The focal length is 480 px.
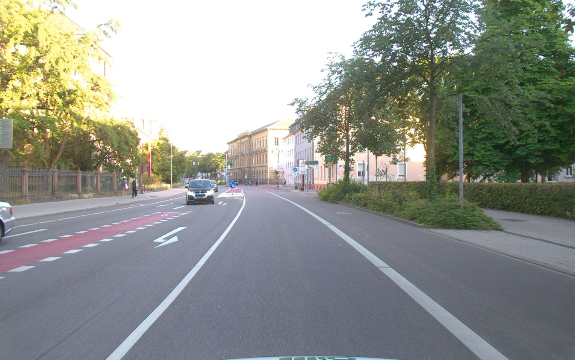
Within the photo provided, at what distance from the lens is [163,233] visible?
1411 cm

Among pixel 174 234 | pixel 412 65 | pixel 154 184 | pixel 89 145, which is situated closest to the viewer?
pixel 174 234

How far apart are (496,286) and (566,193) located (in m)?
13.7

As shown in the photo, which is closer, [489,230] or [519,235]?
[519,235]

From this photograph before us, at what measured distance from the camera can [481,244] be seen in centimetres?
1221

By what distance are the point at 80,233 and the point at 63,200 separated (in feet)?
70.5

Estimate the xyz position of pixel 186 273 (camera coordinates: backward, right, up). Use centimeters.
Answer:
(-799, -174, -152)

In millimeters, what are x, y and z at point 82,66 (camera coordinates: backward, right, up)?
(-32874, -14249, 7185)

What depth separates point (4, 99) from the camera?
98.1 ft

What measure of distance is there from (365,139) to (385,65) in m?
9.46

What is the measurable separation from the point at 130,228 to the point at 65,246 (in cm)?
408

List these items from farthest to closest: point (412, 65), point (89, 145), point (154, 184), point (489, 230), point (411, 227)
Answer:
point (154, 184), point (89, 145), point (412, 65), point (411, 227), point (489, 230)

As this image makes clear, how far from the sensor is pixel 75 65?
32.6 meters

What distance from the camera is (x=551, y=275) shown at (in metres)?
8.11

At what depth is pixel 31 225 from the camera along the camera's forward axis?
58.7 feet

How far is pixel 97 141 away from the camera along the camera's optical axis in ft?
148

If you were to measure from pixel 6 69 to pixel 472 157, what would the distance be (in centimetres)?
3120

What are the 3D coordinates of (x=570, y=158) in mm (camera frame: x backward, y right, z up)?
(-27749, 15981, 1019)

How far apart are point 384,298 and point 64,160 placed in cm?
4487

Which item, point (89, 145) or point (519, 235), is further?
point (89, 145)

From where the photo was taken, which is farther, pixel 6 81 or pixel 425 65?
pixel 6 81

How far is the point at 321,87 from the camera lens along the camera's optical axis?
111 feet

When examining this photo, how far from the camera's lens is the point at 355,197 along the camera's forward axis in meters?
29.9
